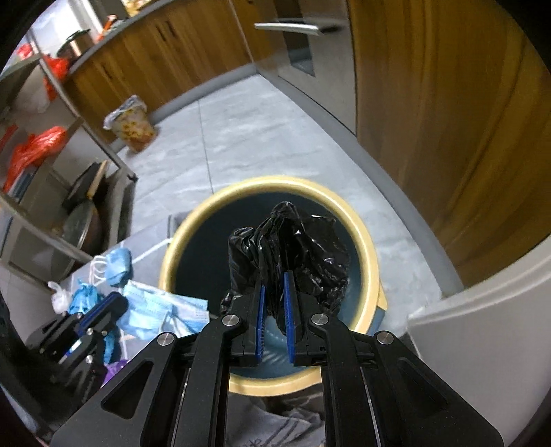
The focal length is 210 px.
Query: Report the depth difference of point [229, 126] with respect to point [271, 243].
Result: 743 mm
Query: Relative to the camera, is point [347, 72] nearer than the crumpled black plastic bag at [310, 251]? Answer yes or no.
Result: No
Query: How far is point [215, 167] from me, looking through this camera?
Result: 742 mm
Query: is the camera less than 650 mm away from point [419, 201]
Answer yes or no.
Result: Yes
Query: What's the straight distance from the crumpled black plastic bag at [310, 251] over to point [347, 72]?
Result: 445 mm
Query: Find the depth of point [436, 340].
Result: 240 mm
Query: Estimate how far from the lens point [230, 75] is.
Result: 1113 mm
